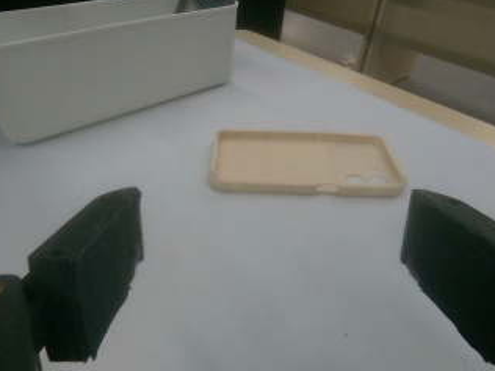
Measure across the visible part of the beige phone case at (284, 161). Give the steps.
Physical size ≈ 16.7 cm
Edge pixels: (212, 160), (397, 165)
Size in the image = sqrt((397 - 212)^2 + (165 - 160)^2) = 185 px
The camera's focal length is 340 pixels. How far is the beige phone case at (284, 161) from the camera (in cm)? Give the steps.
Distance = focal length * physical size / size in the image = 340 * 16.7 / 185 = 30.7 cm
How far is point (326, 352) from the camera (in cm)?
18.6
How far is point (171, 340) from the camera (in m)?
0.190
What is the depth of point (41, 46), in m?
0.281
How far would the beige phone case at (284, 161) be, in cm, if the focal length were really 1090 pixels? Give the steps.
Distance = focal length * physical size / size in the image = 1090 * 16.7 / 185 = 98.4 cm
